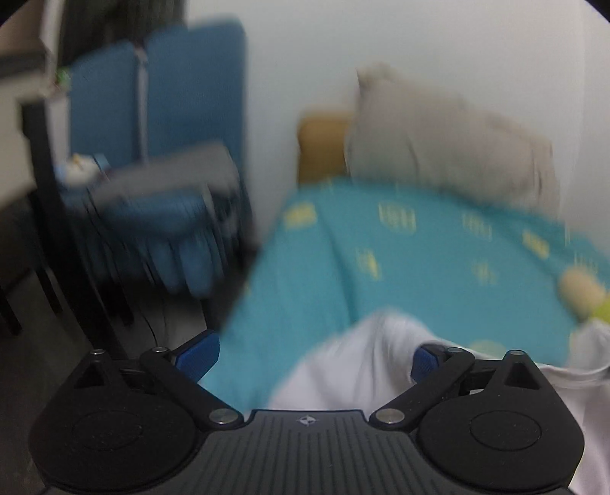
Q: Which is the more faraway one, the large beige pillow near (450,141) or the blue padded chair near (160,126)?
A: the blue padded chair
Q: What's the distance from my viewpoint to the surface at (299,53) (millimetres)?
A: approximately 660 millimeters
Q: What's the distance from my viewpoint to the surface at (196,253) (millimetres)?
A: approximately 559 millimeters
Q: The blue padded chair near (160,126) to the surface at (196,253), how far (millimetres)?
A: approximately 518 millimeters
